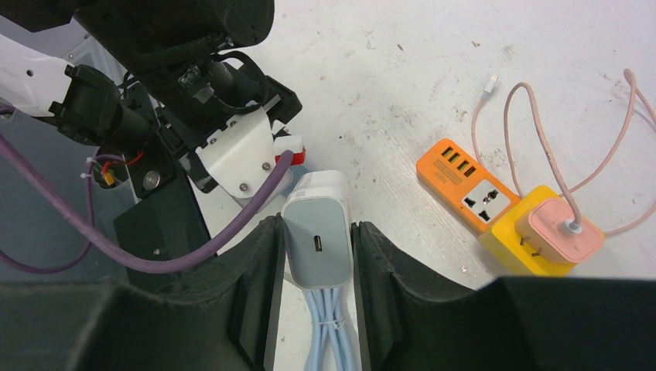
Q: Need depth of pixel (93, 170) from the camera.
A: 53.4 cm
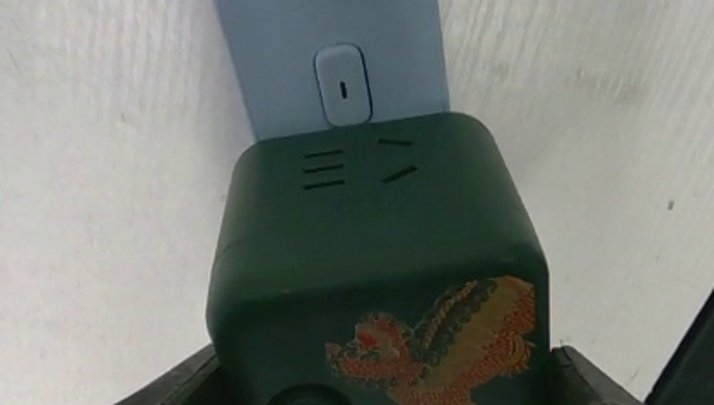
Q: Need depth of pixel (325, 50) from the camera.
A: 16.4 cm
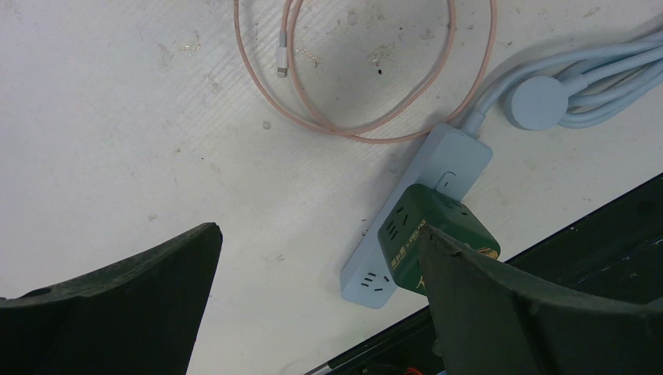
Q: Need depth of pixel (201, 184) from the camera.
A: 28.8 cm
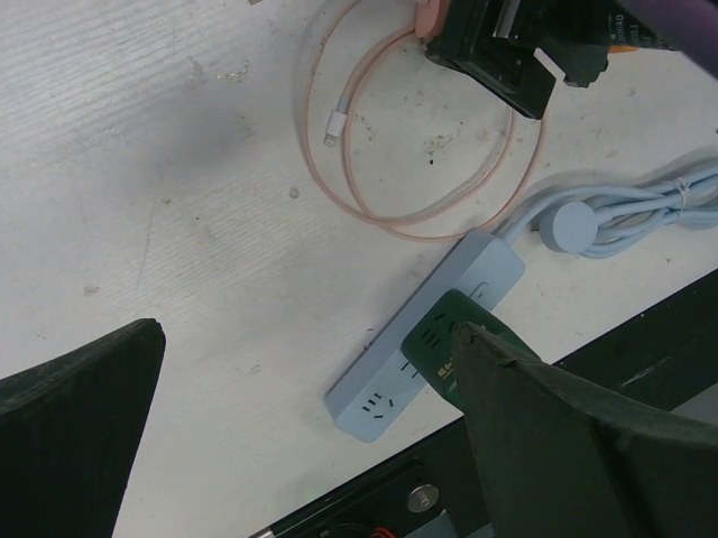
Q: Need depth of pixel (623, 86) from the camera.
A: 36.2 cm
